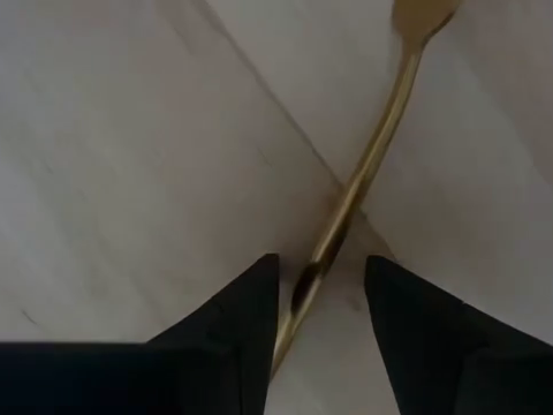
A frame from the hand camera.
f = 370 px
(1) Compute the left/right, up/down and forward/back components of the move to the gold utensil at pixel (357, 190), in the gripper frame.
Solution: right: 8 millimeters, up: 24 millimeters, forward: 7 millimeters
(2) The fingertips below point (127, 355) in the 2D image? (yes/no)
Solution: no
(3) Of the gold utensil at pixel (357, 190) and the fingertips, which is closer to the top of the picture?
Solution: the gold utensil at pixel (357, 190)
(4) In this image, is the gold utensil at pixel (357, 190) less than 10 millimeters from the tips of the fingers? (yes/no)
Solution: no
